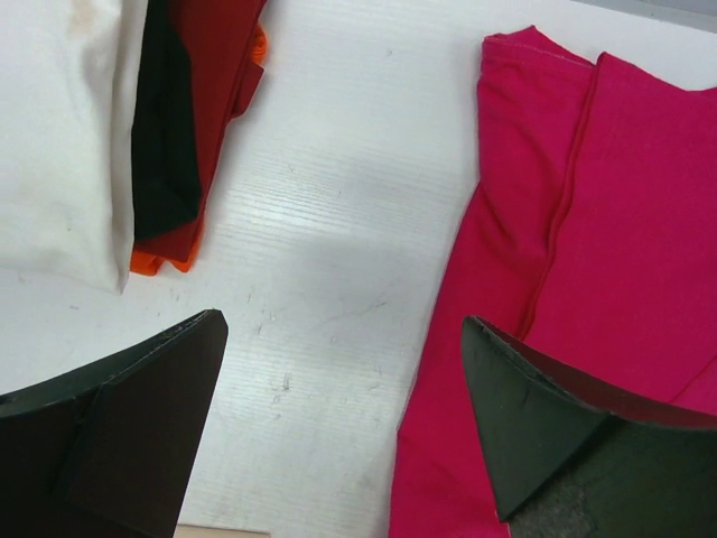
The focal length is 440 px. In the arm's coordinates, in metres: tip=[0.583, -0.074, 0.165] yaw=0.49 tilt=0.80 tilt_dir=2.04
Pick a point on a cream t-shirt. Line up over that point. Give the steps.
Cream t-shirt: at (56, 135)
Going straight down, the gripper lands at: (347, 282)
Offset right in the picture ≈ -0.123 m
Offset up in the picture ≈ 0.073 m
Picture right, in the arm's axes = (cos(yaw), sin(yaw)) = (cos(0.49), sin(0.49)) = (0.882, 0.471)
Picture up, in the arm's axes = (-sin(yaw), cos(yaw)) = (-0.471, 0.882)
Move = offset right · picture right + offset up · picture up = -0.123 · (0.882, 0.471) + 0.073 · (-0.471, 0.882) = (-0.143, 0.006) m
Target = tip + move = (0.583, -0.074) + (-0.143, 0.006) = (0.440, -0.068) m
Length of the move = √((-0.143)² + 0.006²) = 0.143 m
Lined up already (within 0.02 m)? 0.143 ≥ 0.02, so no
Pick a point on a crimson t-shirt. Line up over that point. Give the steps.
Crimson t-shirt: at (583, 224)
Going straight down, the gripper lands at: (347, 282)
Offset right in the picture ≈ 0.141 m
Offset up in the picture ≈ 0.038 m
Picture right, in the arm's axes = (cos(yaw), sin(yaw)) = (cos(0.49), sin(0.49)) = (0.882, 0.471)
Picture up, in the arm's axes = (-sin(yaw), cos(yaw)) = (-0.471, 0.882)
Move = offset right · picture right + offset up · picture up = 0.141 · (0.882, 0.471) + 0.038 · (-0.471, 0.882) = (0.106, 0.100) m
Target = tip + move = (0.583, -0.074) + (0.106, 0.100) = (0.689, 0.026) m
Length of the move = √(0.106² + 0.100²) = 0.146 m
Lined up already (within 0.02 m)? 0.146 ≥ 0.02, so no
